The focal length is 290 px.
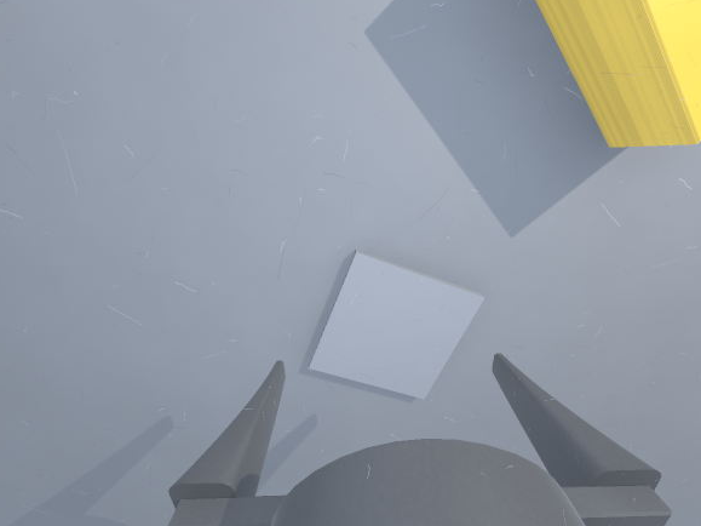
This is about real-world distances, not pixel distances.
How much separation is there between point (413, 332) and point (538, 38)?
0.150m

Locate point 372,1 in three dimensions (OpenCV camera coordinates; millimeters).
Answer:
(9, -104, 116)

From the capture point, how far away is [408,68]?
12.4cm

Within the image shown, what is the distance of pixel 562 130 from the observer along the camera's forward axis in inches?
5.32

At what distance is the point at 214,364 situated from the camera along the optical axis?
0.172 metres

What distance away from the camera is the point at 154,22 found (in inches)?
4.55

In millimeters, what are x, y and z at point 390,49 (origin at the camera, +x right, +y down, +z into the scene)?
(17, -90, 122)

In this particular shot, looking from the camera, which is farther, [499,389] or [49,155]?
[499,389]

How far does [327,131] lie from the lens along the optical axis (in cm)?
13.1

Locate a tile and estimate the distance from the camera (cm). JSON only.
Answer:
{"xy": [392, 326], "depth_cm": 16.2}

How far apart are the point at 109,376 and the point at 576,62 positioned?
0.950ft

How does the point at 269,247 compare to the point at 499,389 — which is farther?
the point at 499,389

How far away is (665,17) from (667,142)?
1.82 inches

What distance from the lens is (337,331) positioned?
0.162 meters

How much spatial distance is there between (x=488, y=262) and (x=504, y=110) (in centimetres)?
7.5

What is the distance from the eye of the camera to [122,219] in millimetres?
141

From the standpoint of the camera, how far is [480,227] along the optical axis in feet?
0.492
